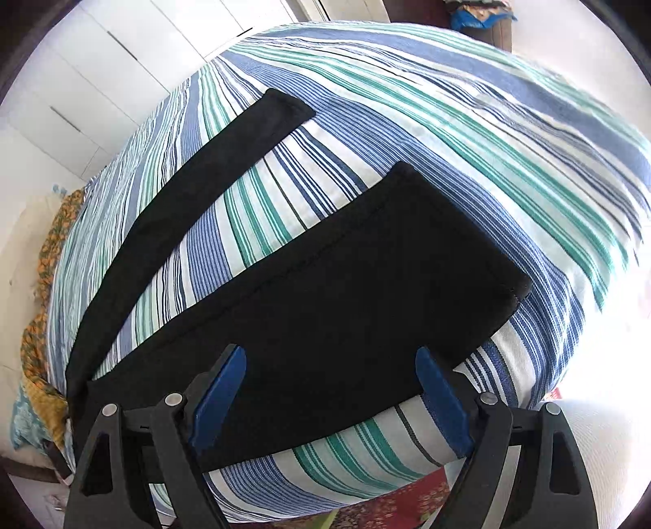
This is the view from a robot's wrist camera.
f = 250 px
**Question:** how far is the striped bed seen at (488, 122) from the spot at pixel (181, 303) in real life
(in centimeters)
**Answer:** 36.8 centimetres.

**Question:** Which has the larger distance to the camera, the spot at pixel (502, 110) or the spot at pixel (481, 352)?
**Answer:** The spot at pixel (502, 110).

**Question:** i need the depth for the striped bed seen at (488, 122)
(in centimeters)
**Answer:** 17.2 centimetres.

